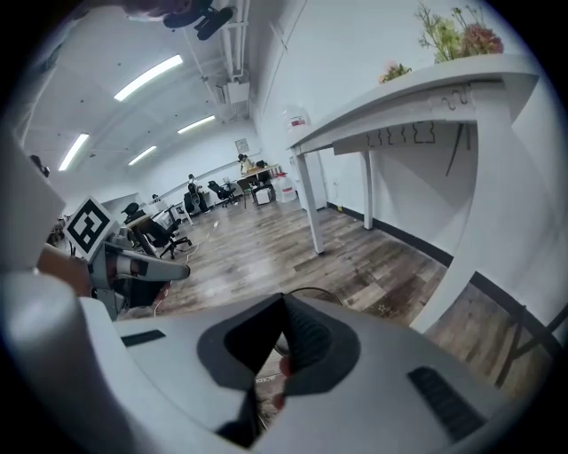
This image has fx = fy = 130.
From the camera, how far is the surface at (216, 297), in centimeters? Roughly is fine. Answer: Roughly 85 cm.
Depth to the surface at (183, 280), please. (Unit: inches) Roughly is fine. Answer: Roughly 45 in.
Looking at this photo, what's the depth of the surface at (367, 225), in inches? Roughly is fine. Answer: Roughly 41 in.
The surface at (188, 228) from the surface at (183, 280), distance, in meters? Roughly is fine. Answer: Roughly 2.81 m.
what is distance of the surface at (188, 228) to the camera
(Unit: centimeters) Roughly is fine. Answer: Roughly 330 cm.
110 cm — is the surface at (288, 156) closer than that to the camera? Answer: No.
